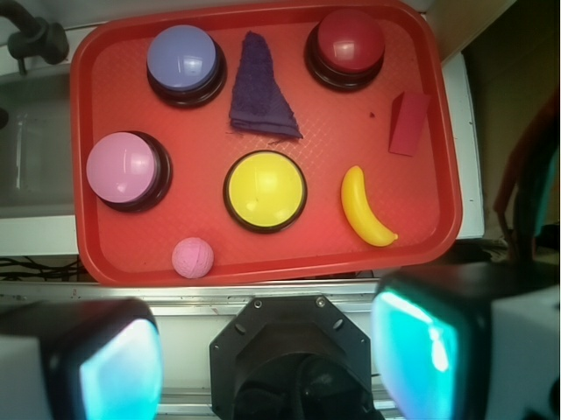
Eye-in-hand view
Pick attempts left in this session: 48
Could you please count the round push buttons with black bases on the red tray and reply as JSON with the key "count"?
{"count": 4}
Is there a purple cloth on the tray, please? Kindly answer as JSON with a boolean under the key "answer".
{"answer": true}
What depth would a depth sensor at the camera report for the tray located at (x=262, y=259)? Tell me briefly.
About 0.307 m from the camera.
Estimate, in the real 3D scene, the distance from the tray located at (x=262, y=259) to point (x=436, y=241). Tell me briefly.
My estimate is 0.185 m.
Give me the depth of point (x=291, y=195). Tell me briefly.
Somewhere near 0.279 m.
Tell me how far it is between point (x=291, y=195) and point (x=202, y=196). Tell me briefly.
0.097 m or so.
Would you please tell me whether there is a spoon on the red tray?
No, there isn't.
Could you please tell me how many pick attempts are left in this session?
There are 48 pick attempts left in this session.
